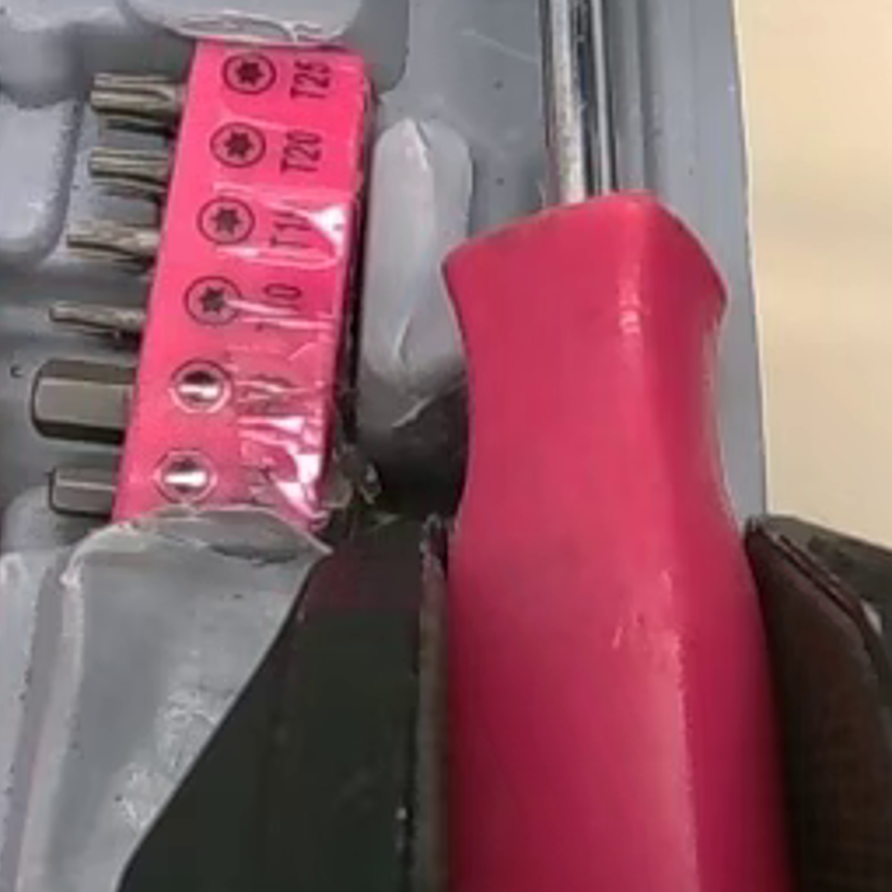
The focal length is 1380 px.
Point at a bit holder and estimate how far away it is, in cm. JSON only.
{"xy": [229, 285], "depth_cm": 11.5}
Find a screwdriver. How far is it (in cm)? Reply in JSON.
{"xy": [624, 390], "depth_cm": 8.9}
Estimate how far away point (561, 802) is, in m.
0.078
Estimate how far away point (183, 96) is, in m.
0.126
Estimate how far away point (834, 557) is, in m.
0.086
